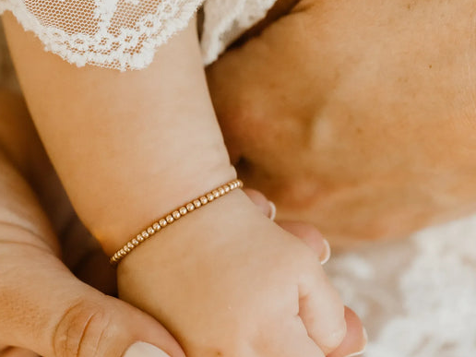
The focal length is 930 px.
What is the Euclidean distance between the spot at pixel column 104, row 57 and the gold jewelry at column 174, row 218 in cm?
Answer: About 4.4 cm.
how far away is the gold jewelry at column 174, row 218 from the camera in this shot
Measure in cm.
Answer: About 23.7 cm.
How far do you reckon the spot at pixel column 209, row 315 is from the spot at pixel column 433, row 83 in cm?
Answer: About 8.6 cm.
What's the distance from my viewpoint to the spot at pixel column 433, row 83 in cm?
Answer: About 24.3 cm.
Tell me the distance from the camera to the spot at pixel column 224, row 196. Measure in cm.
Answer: About 24.0 cm.
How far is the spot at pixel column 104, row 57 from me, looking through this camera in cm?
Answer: About 22.8 cm.
